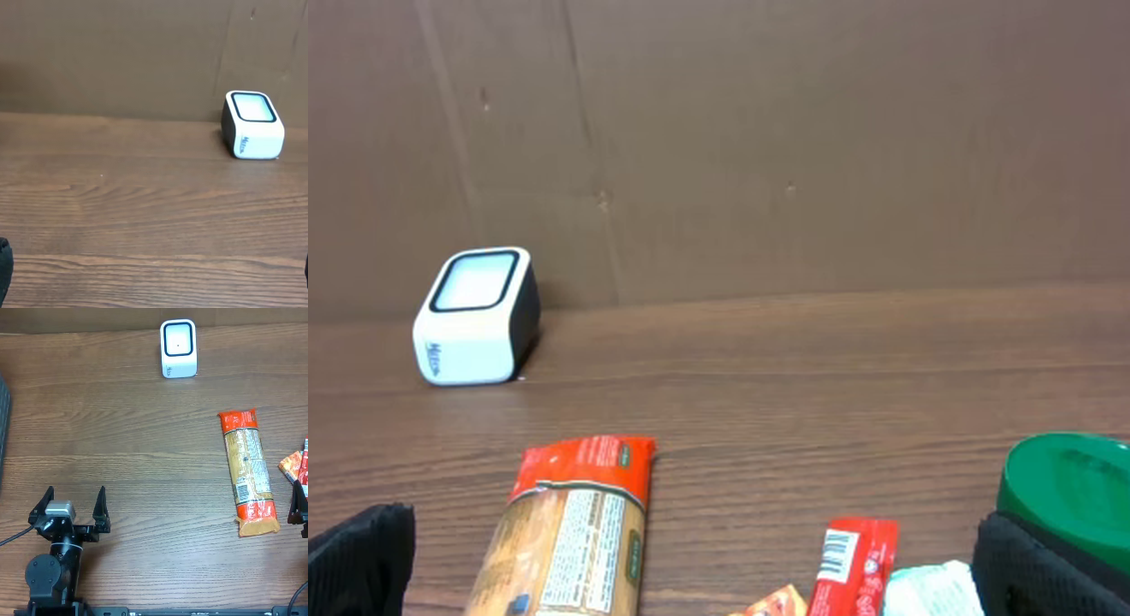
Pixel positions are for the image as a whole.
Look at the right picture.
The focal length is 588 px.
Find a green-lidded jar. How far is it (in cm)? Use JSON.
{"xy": [1098, 497], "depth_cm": 22.3}
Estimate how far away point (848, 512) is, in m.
0.34
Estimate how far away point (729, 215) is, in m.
0.60
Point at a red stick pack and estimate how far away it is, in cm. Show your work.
Pixel: (847, 579)
Endpoints: (816, 578), (882, 593)
Span in the image = sqrt((882 - 816)^2 + (593 - 578)^2) = 68 px
Actual span ≈ 2.9 cm
Distance = focal length * actual span / span in the image = 588 * 2.9 / 68 = 25.1 cm
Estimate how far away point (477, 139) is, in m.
0.60
